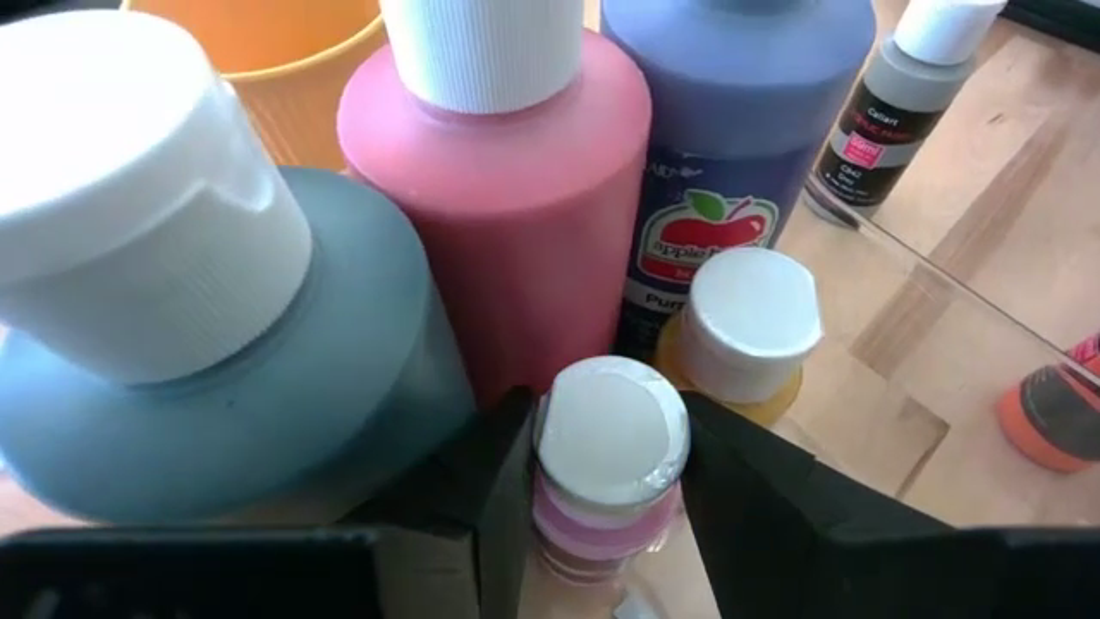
(1) Identify the one closer to the camera: the large grey-blue bottle at (226, 379) or the white cap at (611, 432).
Solution: The large grey-blue bottle
(2) i wonder if the white cap at (611, 432) is wider than 13 mm
Solution: Yes
